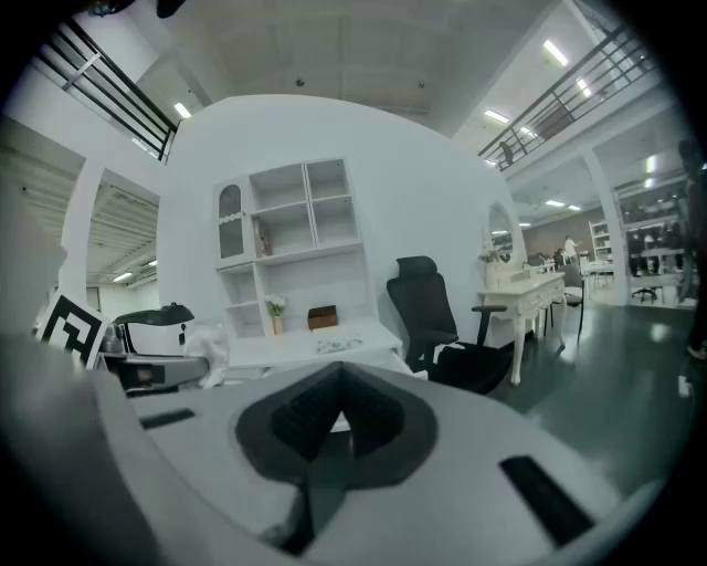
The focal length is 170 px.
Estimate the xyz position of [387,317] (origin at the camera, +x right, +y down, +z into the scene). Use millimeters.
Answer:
(288, 269, 1217)

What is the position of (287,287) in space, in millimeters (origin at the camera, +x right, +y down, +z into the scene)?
(-440, 43, 1165)

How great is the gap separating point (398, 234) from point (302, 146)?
3.630 feet

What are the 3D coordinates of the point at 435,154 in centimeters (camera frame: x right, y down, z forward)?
(87.0, -127.8, 131.5)

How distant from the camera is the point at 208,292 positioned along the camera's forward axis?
1.053m

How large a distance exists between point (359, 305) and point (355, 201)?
28.16 inches

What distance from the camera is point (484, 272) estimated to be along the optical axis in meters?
1.323

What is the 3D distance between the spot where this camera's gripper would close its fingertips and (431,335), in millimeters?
717

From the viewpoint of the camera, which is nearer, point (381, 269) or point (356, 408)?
point (356, 408)

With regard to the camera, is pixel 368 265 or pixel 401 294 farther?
pixel 401 294

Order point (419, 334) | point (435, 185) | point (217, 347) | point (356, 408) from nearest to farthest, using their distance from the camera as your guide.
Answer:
point (356, 408) → point (217, 347) → point (419, 334) → point (435, 185)

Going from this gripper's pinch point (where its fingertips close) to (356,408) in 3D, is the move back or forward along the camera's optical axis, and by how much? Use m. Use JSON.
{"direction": "back", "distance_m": 0.021}

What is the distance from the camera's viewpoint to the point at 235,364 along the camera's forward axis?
0.602m

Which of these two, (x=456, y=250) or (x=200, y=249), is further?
(x=456, y=250)

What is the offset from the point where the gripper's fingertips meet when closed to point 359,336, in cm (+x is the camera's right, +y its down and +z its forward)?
(5.5, 19.0, 61.3)

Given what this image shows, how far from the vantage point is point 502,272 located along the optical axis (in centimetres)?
119.3

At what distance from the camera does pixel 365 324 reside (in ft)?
3.232

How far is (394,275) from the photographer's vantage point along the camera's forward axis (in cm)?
122.6

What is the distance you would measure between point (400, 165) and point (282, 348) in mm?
1644

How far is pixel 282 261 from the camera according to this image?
1084mm

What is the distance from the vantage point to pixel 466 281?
1.297 meters

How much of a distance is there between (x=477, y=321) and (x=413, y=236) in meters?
0.999

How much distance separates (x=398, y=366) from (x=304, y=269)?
89.3 centimetres

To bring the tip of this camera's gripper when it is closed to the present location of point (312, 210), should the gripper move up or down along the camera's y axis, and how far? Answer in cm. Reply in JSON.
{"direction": "up", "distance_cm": 49.2}

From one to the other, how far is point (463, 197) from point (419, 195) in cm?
51.6

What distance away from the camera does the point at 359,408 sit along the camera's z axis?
3.27 inches

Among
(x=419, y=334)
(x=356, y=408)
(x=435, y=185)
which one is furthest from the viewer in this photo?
(x=435, y=185)
